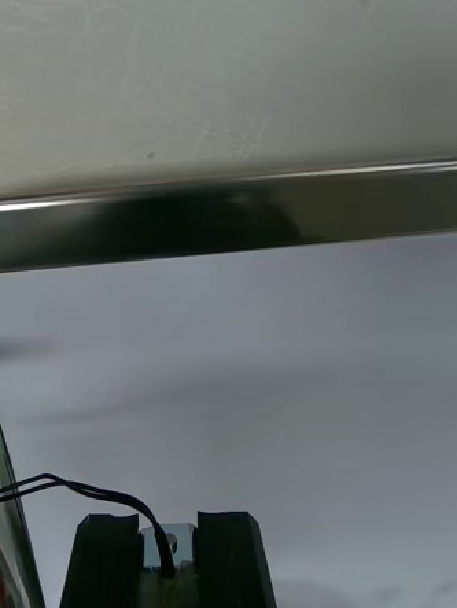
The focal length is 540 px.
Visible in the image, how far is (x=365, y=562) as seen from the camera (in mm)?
166

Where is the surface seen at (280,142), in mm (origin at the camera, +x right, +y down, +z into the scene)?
(11, -33, 110)

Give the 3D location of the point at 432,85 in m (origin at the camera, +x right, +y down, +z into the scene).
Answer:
(0.041, -0.044, 0.110)

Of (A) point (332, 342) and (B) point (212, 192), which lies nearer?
(B) point (212, 192)

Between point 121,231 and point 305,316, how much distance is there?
5.6 centimetres

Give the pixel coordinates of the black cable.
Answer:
(65, 483)

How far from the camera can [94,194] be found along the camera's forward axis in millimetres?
81

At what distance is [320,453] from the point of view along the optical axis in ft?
0.475

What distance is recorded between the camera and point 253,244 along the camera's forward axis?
0.088 metres

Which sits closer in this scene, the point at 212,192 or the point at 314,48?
the point at 212,192

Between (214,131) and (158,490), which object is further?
(158,490)

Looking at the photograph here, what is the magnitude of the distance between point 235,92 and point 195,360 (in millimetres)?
59

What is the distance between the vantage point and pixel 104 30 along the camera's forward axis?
0.315 ft

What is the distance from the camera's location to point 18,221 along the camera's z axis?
0.263 ft

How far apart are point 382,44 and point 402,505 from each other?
0.394ft

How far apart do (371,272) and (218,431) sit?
2.10 inches

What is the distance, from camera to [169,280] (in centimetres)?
11.6

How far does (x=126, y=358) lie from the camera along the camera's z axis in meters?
0.123
